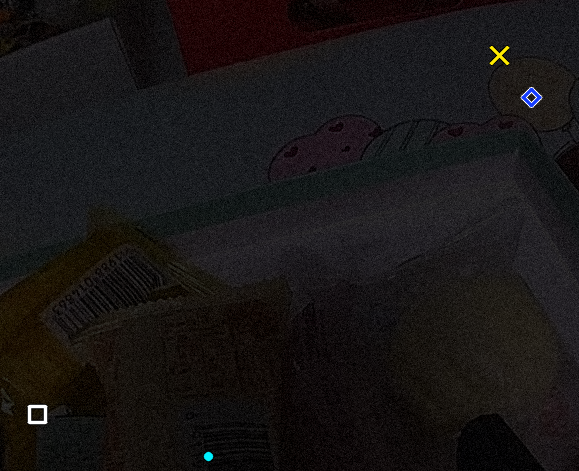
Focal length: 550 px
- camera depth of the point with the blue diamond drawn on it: 28.0 centimeters
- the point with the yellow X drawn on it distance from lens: 31.1 centimeters
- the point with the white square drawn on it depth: 16.6 centimeters
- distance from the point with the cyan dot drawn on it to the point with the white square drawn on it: 8.6 centimeters
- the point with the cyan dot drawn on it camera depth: 11.3 centimeters
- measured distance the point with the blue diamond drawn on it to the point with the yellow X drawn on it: 4.6 centimeters
